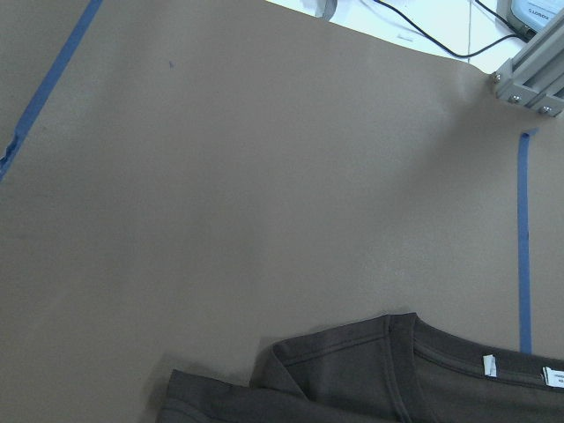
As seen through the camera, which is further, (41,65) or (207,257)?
(41,65)

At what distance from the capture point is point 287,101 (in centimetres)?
34.6

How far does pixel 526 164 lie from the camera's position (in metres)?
0.372

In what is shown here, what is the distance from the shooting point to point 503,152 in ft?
1.220

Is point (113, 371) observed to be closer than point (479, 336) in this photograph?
Yes

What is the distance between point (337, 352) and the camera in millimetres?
277

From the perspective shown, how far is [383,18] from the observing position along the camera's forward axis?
55.6cm

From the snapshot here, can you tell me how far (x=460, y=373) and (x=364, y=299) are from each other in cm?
8.3

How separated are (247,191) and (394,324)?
143 millimetres

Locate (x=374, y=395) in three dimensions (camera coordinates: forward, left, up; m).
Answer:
(0.270, -0.060, -0.120)

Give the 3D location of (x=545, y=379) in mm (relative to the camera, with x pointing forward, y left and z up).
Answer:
(298, -193, -121)

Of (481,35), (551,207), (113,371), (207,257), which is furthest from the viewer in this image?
(481,35)

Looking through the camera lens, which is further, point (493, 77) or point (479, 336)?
point (493, 77)

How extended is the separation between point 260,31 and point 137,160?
16.6 centimetres

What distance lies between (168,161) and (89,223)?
0.070m

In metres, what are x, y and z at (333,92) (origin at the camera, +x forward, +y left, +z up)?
(0.359, -0.045, 0.107)

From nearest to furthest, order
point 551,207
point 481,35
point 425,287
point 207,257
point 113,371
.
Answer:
point 113,371 < point 207,257 < point 425,287 < point 551,207 < point 481,35

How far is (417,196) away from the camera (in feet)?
1.104

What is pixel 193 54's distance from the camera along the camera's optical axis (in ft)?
1.131

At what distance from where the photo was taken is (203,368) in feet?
0.846

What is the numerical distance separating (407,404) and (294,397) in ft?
0.252

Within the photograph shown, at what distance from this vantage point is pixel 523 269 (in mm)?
331

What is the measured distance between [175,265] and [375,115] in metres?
0.212
